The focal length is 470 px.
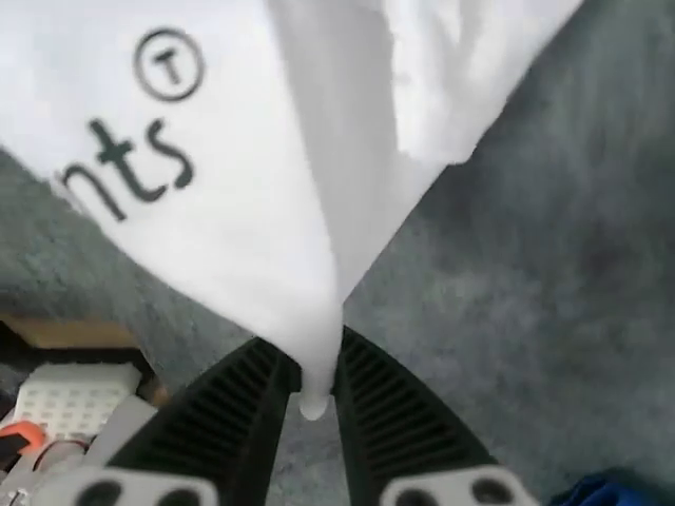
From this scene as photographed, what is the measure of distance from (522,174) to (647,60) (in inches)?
2.23

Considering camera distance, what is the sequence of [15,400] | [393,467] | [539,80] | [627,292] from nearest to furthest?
[393,467] < [539,80] < [627,292] < [15,400]

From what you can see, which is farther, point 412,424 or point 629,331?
point 629,331

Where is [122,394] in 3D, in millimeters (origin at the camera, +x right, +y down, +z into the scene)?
(-112, 71, 239)

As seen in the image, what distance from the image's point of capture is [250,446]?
0.289 ft

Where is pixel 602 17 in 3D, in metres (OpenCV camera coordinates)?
(0.088, -0.082, 0.164)

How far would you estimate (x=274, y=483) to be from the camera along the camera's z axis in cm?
28.9

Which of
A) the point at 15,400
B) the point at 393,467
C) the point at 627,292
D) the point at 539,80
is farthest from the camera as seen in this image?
the point at 15,400

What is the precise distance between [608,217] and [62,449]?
0.945ft

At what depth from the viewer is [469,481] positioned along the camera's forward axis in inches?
2.92

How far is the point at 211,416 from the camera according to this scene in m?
0.093

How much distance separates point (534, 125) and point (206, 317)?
167mm

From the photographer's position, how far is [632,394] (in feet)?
0.789

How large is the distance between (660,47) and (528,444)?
0.202 meters

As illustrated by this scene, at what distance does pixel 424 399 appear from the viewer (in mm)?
100

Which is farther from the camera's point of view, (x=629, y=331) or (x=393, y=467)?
(x=629, y=331)

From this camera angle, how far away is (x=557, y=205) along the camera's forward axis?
0.196 metres

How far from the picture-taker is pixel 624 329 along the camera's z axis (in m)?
0.222

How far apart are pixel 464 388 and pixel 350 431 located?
0.165 meters

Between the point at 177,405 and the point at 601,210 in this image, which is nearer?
the point at 177,405

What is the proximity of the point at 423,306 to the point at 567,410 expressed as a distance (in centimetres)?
10.1

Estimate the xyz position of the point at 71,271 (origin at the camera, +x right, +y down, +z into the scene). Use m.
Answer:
(-0.129, 0.008, 0.223)

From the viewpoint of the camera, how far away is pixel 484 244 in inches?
8.08
